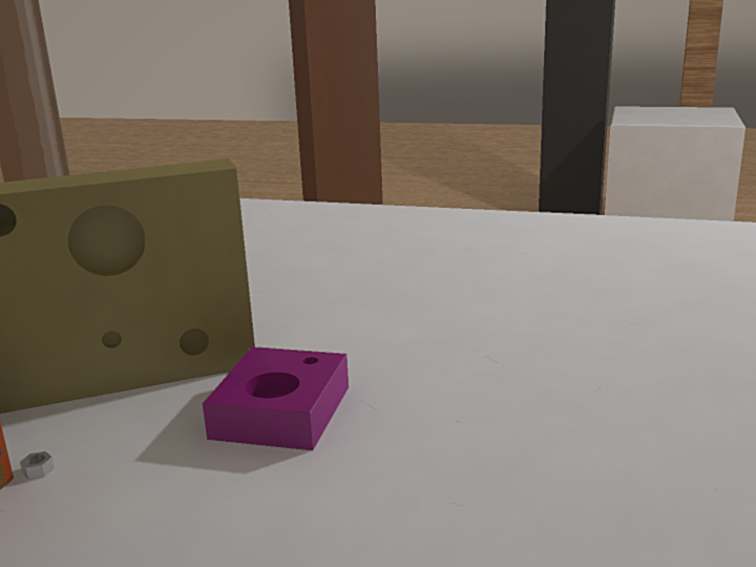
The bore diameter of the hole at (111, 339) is 1.3 cm.
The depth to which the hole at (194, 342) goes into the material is 0.9 cm.
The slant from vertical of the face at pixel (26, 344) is 0°.
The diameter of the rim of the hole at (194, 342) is 2.1 cm.
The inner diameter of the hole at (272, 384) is 3.6 cm.
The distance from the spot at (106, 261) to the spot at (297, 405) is 17.6 cm.
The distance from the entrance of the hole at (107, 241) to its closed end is 1.1 cm.
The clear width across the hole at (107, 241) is 5.0 cm.
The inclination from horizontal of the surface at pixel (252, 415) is 90°.
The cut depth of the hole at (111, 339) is 0.5 cm.
